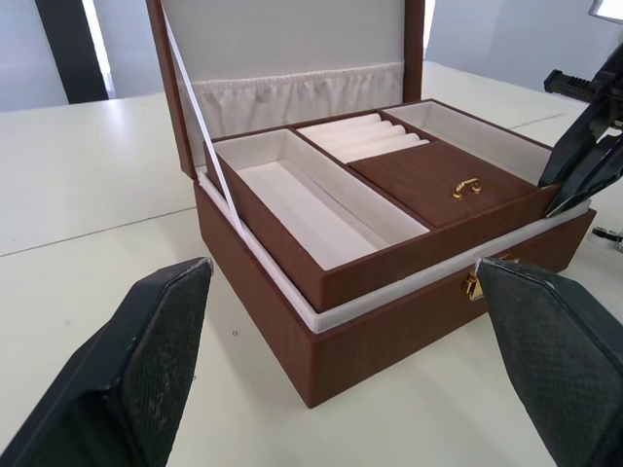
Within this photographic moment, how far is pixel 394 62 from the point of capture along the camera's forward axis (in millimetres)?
355

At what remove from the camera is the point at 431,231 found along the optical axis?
194mm

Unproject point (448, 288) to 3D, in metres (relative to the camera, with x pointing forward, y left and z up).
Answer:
(0.193, -0.069, -0.028)

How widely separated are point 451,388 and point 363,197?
11.5 centimetres

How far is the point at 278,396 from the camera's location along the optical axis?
0.193 meters

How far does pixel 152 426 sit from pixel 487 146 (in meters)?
0.306

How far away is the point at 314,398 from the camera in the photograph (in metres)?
0.183

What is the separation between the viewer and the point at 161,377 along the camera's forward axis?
0.068 m

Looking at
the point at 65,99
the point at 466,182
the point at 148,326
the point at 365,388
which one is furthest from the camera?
the point at 65,99

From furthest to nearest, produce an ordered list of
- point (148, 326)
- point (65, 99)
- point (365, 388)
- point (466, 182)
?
point (65, 99), point (466, 182), point (365, 388), point (148, 326)

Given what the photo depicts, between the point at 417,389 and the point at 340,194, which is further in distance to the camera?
the point at 340,194

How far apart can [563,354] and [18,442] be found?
0.085m

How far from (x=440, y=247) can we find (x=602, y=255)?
0.669 feet

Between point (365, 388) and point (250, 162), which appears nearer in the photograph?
point (365, 388)

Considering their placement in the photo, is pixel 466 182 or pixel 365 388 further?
pixel 466 182

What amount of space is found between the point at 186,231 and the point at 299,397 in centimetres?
17.5

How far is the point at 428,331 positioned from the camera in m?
0.208

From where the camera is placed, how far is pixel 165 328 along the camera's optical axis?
70mm

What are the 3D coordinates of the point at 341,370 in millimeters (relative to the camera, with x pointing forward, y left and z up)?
(180, -14, -65)

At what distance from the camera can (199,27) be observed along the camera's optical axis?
26.2 centimetres

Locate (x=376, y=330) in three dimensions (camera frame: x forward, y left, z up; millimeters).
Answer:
(177, -30, -45)

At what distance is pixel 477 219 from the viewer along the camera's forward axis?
0.622 ft

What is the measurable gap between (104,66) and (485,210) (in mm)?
754
